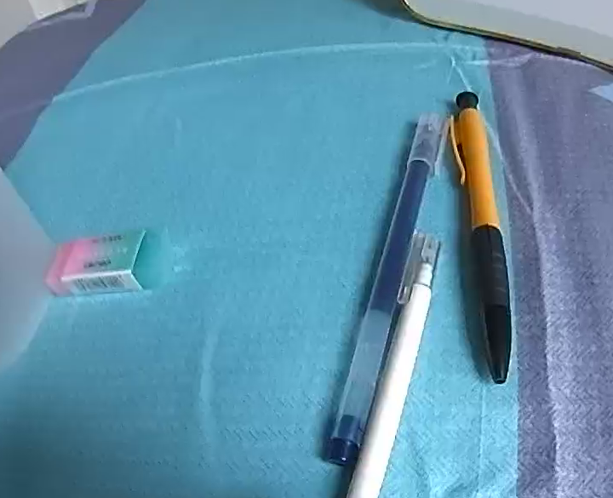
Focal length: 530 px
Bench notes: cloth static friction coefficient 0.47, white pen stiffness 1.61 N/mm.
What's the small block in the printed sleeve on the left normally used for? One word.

Erasing

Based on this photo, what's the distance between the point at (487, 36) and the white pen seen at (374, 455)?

The estimated distance from the white pen seen at (374, 455) to the point at (487, 36) is 23cm.

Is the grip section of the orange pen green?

No, the orange pen's lower grip section is black.

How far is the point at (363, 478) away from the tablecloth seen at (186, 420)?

The estimated distance from the tablecloth seen at (186, 420) to the point at (363, 478) is 5cm.

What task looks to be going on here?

Probably picking up or sorting stationery on a cloth-covered table.

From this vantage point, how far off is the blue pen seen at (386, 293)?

The distance between the lens and the blue pen seen at (386, 293) is 16cm.

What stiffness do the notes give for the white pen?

1.61 N/mm

